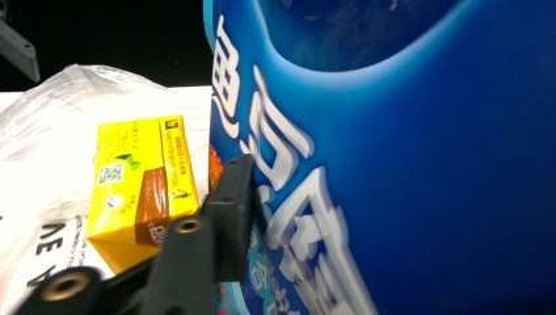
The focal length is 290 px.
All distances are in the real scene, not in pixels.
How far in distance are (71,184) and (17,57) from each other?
0.320 ft

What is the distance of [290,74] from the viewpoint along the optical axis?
0.06 metres

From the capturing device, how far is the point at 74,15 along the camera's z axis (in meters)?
0.90

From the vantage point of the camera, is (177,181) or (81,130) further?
(81,130)

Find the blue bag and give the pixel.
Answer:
(408, 172)

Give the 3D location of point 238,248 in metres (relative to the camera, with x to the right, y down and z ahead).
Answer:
(-0.010, 0.022, 0.069)

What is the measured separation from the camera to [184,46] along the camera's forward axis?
3.439ft

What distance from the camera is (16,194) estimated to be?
0.614ft

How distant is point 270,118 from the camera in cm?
7.2

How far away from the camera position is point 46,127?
200 mm

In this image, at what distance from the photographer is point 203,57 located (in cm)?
109.2

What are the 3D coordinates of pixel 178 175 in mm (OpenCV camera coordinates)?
(-41, 7, 117)

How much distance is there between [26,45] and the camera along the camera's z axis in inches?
7.76

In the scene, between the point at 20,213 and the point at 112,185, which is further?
the point at 20,213

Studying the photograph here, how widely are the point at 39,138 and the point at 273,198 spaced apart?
20.8 cm

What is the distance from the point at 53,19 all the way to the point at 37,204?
1.01m

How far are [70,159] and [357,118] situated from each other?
0.707 feet

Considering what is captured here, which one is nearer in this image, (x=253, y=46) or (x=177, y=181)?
(x=253, y=46)
